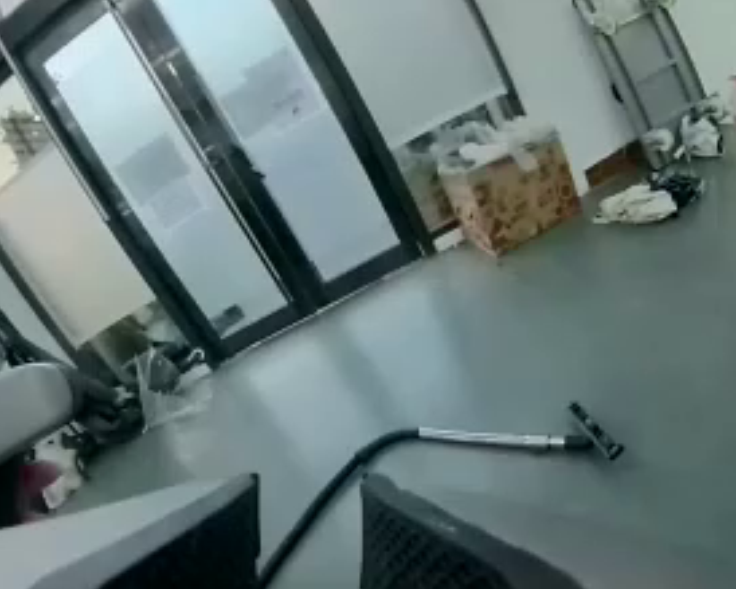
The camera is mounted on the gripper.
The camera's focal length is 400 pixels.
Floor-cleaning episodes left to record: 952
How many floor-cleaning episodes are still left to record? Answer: 952 episodes
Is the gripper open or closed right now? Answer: The gripper is open, with a gap between its two fingers.
Depth estimate for the wand at column 490, row 442, please. (in centimeters) Answer: About 117 cm from the camera.
How much larger is the depth of the surface at column 603, row 289 than that of the hose at column 315, row 504 in centimeters? Answer: Roughly 31 cm farther from the camera.
Estimate the camera's range to the surface at column 495, row 246. (in centimeters) Answer: Around 214 cm.
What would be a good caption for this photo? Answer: A vacuum cleaner's hose and floor head lie on a grey floor in front of glass doors.
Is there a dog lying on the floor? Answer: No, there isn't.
is the cardboard box at column 509, row 200 more distant from the lens than the nozzle at column 597, row 442
Return a boolean. Answer: True
